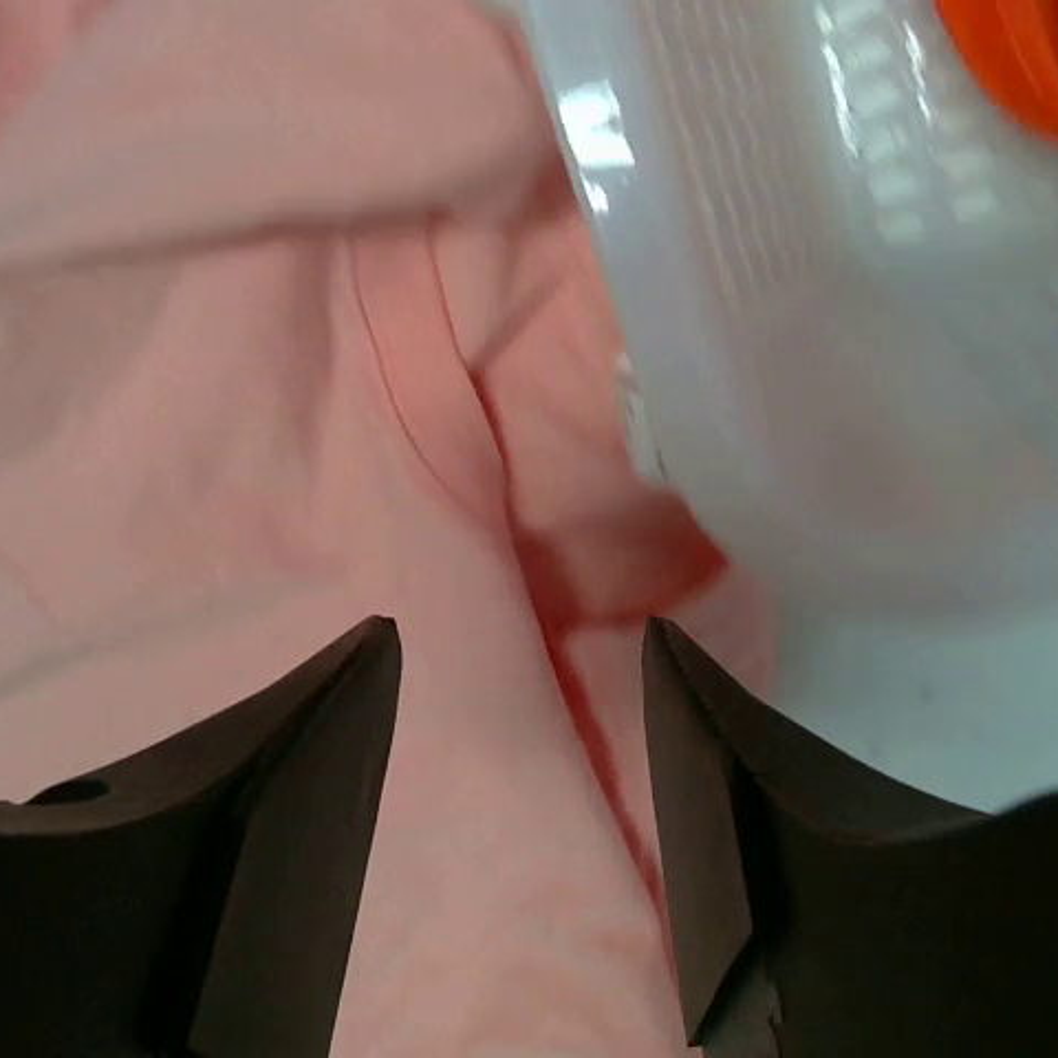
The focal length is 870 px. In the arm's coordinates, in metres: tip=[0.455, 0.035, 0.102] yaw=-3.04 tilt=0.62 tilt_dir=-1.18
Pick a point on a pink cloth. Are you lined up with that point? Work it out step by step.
Pink cloth: at (230, 479)
Where the gripper would land if lowered vertically: (599, 511)
Offset right in the image: about -0.108 m
Offset up in the image: about 0.003 m
Image right, in the arm's axes = (cos(yaw), sin(yaw)) = (cos(-3.04), sin(-3.04)) = (-0.995, -0.101)
Image up, in the arm's axes = (-sin(yaw), cos(yaw)) = (0.101, -0.995)
Move = offset right * image right + offset up * image up = -0.108 * (-0.995, -0.101) + 0.003 * (0.101, -0.995) = (0.108, 0.008) m
Target = tip + move = (0.455, 0.035) + (0.108, 0.008) = (0.563, 0.043) m
Distance to move = sqrt(0.108^2 + 0.008^2) = 0.108 m
Lined up (within 0.02 m)? 0.108 >= 0.02, so no
